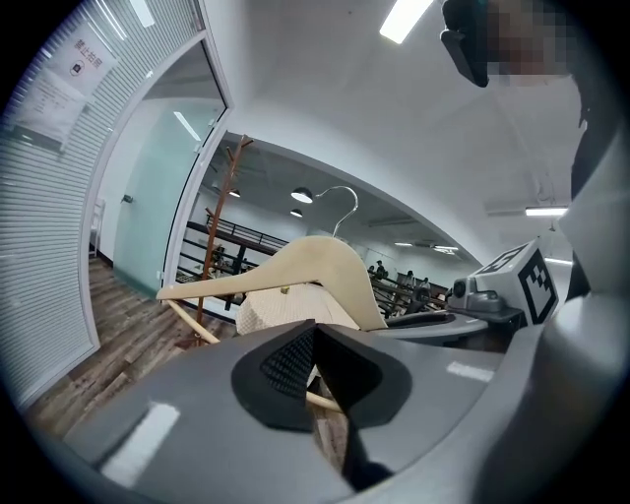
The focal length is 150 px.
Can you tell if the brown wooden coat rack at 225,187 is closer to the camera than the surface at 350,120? yes
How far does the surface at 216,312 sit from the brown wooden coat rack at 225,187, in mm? 1508 millimetres
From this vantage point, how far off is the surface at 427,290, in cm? 123.9 centimetres
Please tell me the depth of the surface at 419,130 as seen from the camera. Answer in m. 1.725 metres
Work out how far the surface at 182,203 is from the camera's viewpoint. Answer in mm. 1210 millimetres
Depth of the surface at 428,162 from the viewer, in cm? 195.9 centimetres
